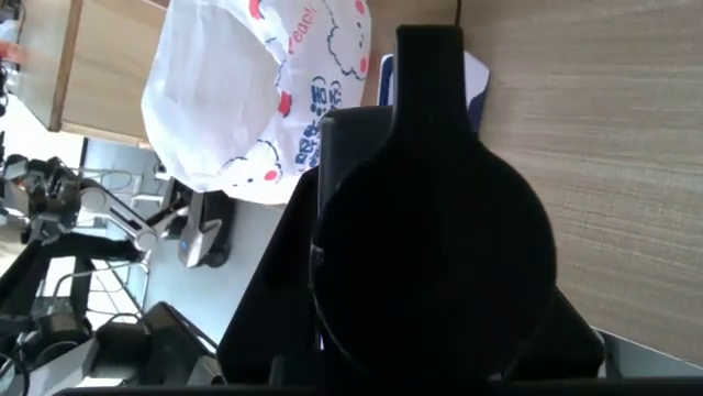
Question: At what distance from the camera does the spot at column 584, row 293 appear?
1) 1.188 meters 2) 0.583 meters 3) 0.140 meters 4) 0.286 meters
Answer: 4)

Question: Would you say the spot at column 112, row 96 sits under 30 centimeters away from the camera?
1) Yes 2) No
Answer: 2)

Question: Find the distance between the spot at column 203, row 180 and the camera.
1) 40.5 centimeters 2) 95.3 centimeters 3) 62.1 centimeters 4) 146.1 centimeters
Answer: 1)

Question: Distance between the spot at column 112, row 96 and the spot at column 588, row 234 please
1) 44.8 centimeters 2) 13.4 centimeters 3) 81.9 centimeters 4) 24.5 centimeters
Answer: 3)

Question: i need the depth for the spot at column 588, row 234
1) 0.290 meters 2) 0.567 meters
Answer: 1)

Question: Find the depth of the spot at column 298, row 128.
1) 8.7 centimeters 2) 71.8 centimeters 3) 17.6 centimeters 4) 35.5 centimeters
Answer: 4)

